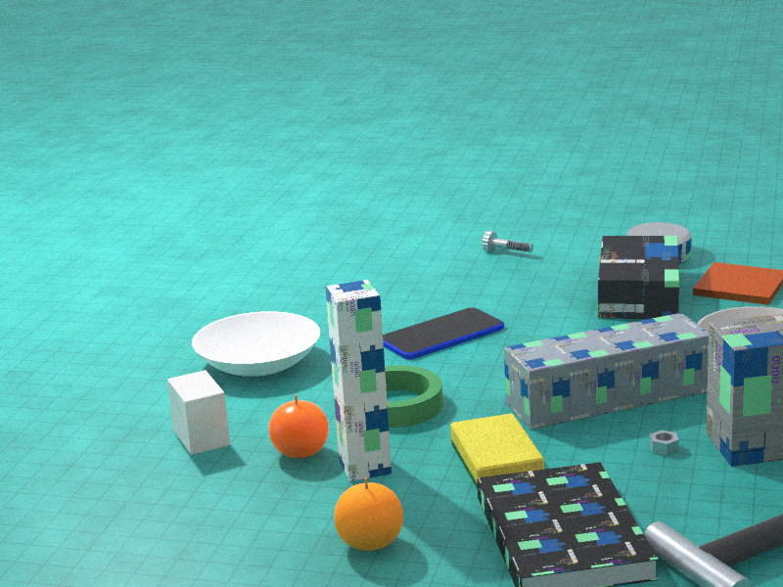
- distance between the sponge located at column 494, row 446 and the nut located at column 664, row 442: 0.17 m
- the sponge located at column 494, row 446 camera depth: 1.46 m
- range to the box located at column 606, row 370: 1.54 m
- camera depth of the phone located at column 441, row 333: 1.76 m
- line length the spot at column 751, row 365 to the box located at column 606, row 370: 0.18 m
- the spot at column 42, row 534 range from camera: 1.40 m
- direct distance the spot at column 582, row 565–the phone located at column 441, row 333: 0.54 m
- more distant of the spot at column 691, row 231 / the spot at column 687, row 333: the spot at column 691, row 231
